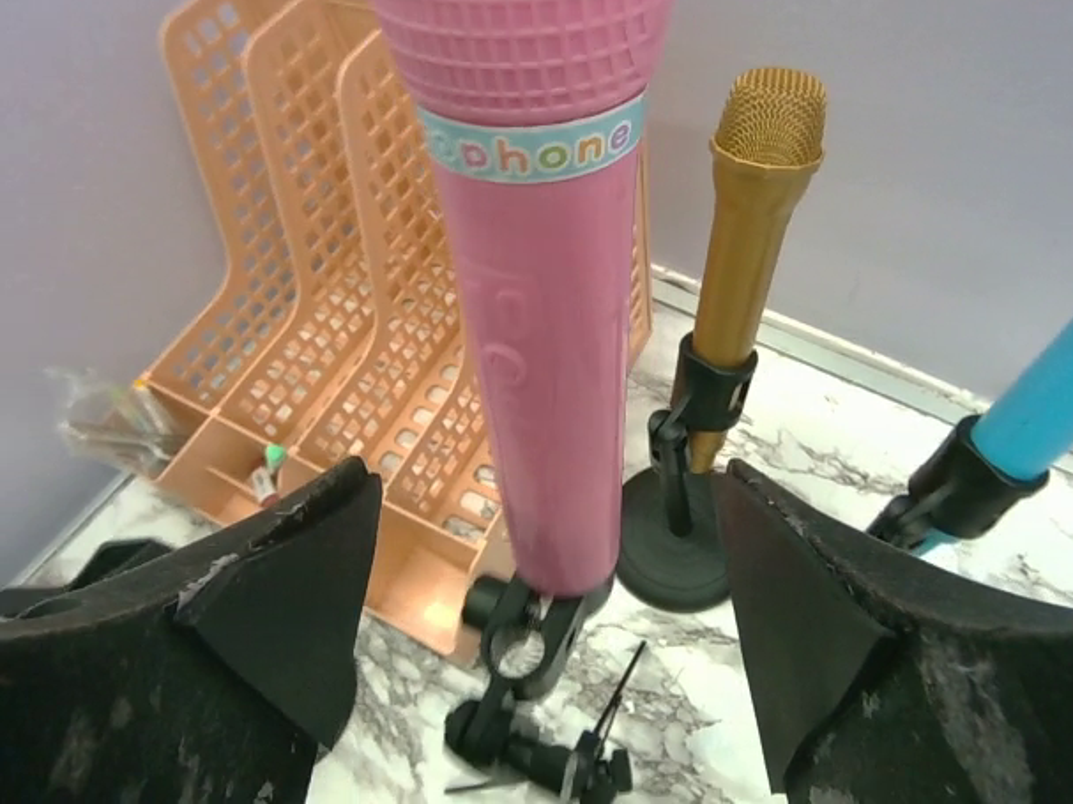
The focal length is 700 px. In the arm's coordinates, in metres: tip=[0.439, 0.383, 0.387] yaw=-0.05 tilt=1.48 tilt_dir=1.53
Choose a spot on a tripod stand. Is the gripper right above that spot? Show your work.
Tripod stand: at (540, 637)
Spot straight below the gripper: (549, 494)
Offset right in the picture ≈ -0.011 m
Offset up in the picture ≈ -0.016 m
Picture right, in the arm's axes = (cos(yaw), sin(yaw)) = (cos(-0.05), sin(-0.05)) = (0.999, -0.050)
Picture up, in the arm's axes = (-sin(yaw), cos(yaw)) = (0.050, 0.999)
Move = offset right · picture right + offset up · picture up = -0.011 · (0.999, -0.050) + (-0.016) · (0.050, 0.999) = (-0.012, -0.015) m
Target = tip + move = (0.439, 0.383) + (-0.012, -0.015) = (0.427, 0.368) m
Length of the move = √((-0.012)² + (-0.015)²) = 0.019 m
Lined up (within 0.02 m)? 0.019 < 0.02, so yes
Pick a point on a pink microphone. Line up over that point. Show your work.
Pink microphone: at (529, 257)
Spot straight below the gripper: (549, 494)
Offset right in the picture ≈ 0.005 m (as if seen from straight overhead; perspective puts the point's pixel left of the landing spot)
Offset up in the picture ≈ 0.012 m
Picture right, in the arm's axes = (cos(yaw), sin(yaw)) = (cos(-0.05), sin(-0.05)) = (0.999, -0.050)
Picture up, in the arm's axes = (-sin(yaw), cos(yaw)) = (0.050, 0.999)
Move = offset right · picture right + offset up · picture up = 0.005 · (0.999, -0.050) + 0.012 · (0.050, 0.999) = (0.006, 0.012) m
Target = tip + move = (0.439, 0.383) + (0.006, 0.012) = (0.445, 0.395) m
Length of the move = √(0.006² + 0.012²) = 0.013 m
Lined up already (within 0.02 m)? 0.013 < 0.02, so yes
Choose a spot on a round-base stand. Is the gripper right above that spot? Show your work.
Round-base stand: at (672, 566)
Spot straight below the gripper: (549, 494)
Offset right in the picture ≈ 0.038 m
Offset up in the picture ≈ 0.105 m (as if seen from straight overhead; perspective puts the point's pixel below the landing spot)
Picture right, in the arm's axes = (cos(yaw), sin(yaw)) = (cos(-0.05), sin(-0.05)) = (0.999, -0.050)
Picture up, in the arm's axes = (-sin(yaw), cos(yaw)) = (0.050, 0.999)
Move = offset right · picture right + offset up · picture up = 0.038 · (0.999, -0.050) + 0.105 · (0.050, 0.999) = (0.043, 0.103) m
Target = tip + move = (0.439, 0.383) + (0.043, 0.103) = (0.482, 0.486) m
Length of the move = √(0.043² + 0.103²) = 0.112 m
Lined up (within 0.02 m)? 0.112 ≥ 0.02, so no
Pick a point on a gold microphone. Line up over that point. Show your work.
Gold microphone: at (750, 221)
Spot straight below the gripper: (549, 494)
Offset right in the picture ≈ 0.078 m
Offset up in the picture ≈ 0.170 m
Picture right, in the arm's axes = (cos(yaw), sin(yaw)) = (cos(-0.05), sin(-0.05)) = (0.999, -0.050)
Picture up, in the arm's axes = (-sin(yaw), cos(yaw)) = (0.050, 0.999)
Move = offset right · picture right + offset up · picture up = 0.078 · (0.999, -0.050) + 0.170 · (0.050, 0.999) = (0.086, 0.166) m
Target = tip + move = (0.439, 0.383) + (0.086, 0.166) = (0.525, 0.549) m
Length of the move = √(0.086² + 0.166²) = 0.187 m
Lined up already (within 0.02 m)? 0.187 ≥ 0.02, so no
